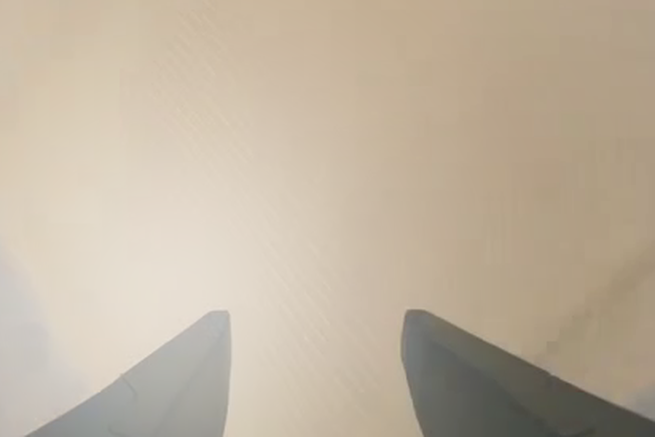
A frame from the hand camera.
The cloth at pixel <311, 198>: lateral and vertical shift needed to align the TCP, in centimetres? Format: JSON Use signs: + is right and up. {"right_cm": 0.0, "up_cm": 1.3}
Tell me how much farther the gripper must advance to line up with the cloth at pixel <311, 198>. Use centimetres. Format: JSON {"value_cm": 6.1}
